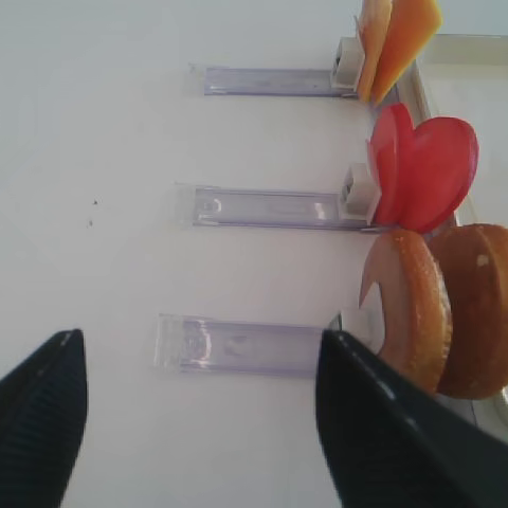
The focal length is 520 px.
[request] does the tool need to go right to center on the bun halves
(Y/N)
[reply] Y
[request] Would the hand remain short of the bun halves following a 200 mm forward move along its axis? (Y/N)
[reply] N
